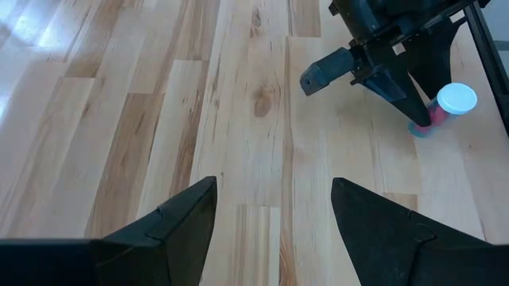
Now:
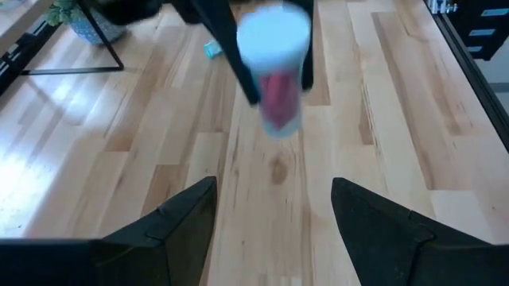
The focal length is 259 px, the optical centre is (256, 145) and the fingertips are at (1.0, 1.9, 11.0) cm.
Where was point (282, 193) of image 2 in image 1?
[264, 126]
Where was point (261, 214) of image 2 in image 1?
[241, 147]
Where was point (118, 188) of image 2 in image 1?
[85, 116]
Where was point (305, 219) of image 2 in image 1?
[287, 153]
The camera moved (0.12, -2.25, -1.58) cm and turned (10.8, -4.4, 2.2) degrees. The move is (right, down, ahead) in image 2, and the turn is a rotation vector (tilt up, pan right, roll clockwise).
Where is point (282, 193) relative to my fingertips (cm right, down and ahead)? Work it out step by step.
Match in image 1: (264, 126)
Lens distortion: small
With the camera's turn undone = (264, 126) rotated by (-10.8, 4.4, -2.2) degrees = (284, 174)
Disparity in y = 174 - 193 = -19 px
Pixels from centre = 174 - 145 = 29 px
Depth = (focal length · move down - pixels from centre · move ahead) / disparity = (259 · (-2.25) - 29 · (-1.58)) / (-19) = (-582.75 - (-45.82)) / (-19) = -536.93 / (-19) = 28.3 cm
Right of the camera = (x - centre x) · depth / focal length = (282 - 256) · 28.3 / 259 = 2.8 cm
Down from the camera = (y - centre y) · depth / focal length = (193 - 145) · 28.3 / 259 = 5.2 cm
Offset = (right, down, depth) - fingertips = (2.8, 5.2, 28.3) - (1.0, 1.9, 11.0) = (1.8, 3.3, 17.3) cm
Between the fingers? no
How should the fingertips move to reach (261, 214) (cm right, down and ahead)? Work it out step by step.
Match in image 1: (241, 147)
Lens distortion: small, but the point shifts too little to triangulate reliably
Depth ≈ 27.2 cm
Right of the camera ≈ 0.5 cm
Down from the camera ≈ 7.4 cm
Offset = (right, down, depth) - fingertips = (0.5, 7.4, 27.2) - (1.0, 1.9, 11.0) = (-0.5, 5.5, 16.2) cm
Between the fingers? no
